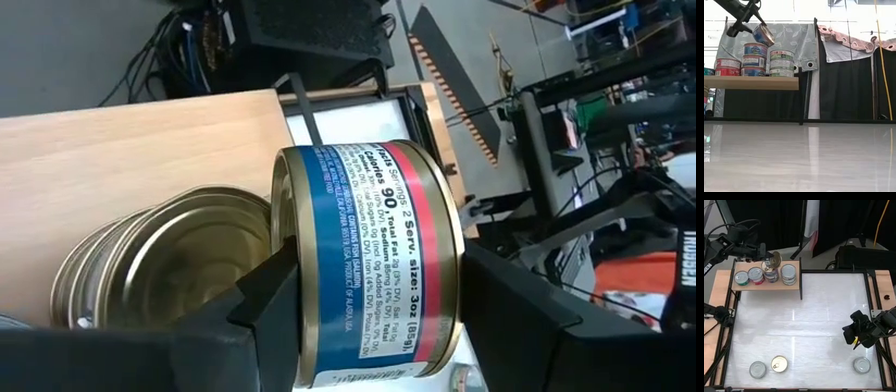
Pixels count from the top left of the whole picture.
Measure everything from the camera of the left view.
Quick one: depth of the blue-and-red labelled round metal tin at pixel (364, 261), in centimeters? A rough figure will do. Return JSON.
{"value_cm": 9}
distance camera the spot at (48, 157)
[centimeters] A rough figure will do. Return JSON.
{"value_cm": 20}
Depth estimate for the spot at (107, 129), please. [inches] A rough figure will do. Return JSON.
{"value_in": 9}
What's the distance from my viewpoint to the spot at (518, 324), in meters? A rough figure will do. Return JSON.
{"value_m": 0.07}
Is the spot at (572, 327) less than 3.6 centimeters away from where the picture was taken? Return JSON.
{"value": false}
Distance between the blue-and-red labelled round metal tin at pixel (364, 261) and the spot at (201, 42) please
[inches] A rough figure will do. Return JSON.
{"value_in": 45}
